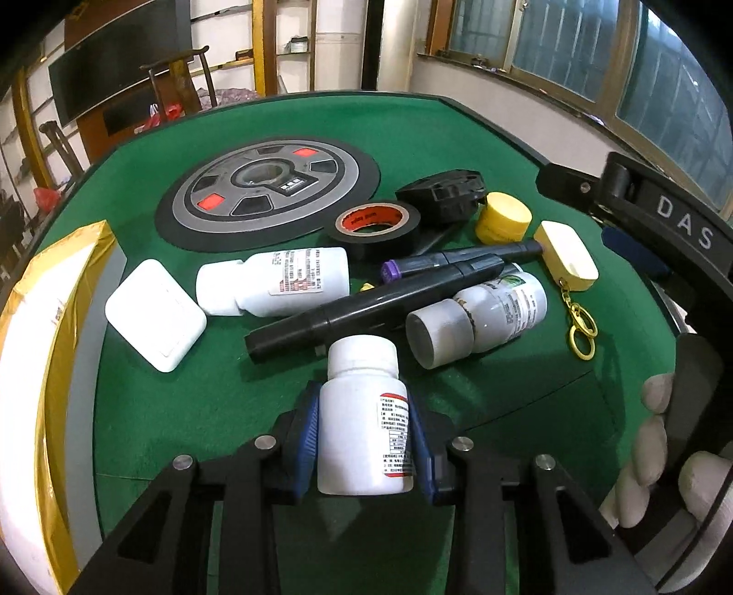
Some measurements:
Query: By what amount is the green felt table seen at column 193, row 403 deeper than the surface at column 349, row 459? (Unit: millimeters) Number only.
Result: 37
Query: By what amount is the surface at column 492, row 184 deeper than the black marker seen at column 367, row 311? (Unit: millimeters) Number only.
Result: 140
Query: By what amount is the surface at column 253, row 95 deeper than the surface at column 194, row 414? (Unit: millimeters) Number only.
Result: 1230
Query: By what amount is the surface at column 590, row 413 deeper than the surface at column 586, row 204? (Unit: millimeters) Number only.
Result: 43
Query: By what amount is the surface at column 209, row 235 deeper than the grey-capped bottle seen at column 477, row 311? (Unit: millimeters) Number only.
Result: 62
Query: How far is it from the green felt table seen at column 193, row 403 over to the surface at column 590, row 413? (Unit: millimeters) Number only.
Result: 229
